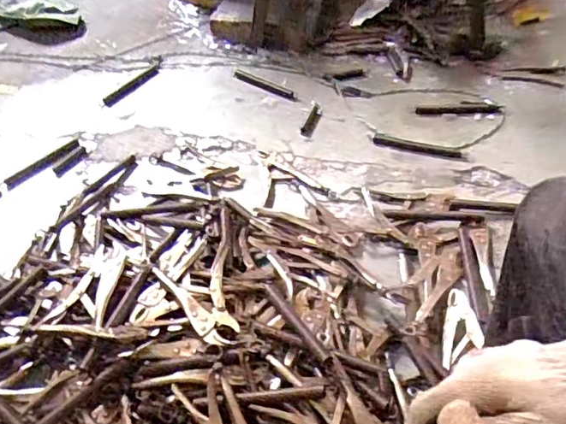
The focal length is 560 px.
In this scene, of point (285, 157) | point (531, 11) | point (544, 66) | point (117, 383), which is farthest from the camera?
point (531, 11)

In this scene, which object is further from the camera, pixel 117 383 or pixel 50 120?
pixel 50 120

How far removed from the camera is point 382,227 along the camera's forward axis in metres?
1.094

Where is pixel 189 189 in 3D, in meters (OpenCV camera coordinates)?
(-0.207, -0.050, 1.230)

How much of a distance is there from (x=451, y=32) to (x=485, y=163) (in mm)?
539

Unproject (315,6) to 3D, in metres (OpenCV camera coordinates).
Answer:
(0.094, -0.597, 1.610)

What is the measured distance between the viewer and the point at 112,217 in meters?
1.161

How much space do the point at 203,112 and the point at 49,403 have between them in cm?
84.1

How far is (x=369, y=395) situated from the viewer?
82.2 cm

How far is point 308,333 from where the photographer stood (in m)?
0.838

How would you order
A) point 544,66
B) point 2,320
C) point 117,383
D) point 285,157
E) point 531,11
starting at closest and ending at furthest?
point 117,383
point 2,320
point 285,157
point 544,66
point 531,11

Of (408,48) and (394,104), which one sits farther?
(408,48)

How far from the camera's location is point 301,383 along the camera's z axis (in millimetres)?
812

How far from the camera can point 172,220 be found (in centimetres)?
113.9

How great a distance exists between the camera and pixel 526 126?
4.304 ft

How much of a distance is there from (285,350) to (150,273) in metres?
0.286

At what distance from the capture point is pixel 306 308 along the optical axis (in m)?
0.917

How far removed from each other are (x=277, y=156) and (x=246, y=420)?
669 millimetres

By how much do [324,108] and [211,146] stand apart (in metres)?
0.302

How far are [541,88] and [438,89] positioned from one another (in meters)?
0.249

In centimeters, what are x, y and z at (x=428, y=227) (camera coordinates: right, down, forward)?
(28.7, 3.1, 109.3)

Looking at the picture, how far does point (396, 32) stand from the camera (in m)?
1.620

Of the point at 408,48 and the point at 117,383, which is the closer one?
the point at 117,383
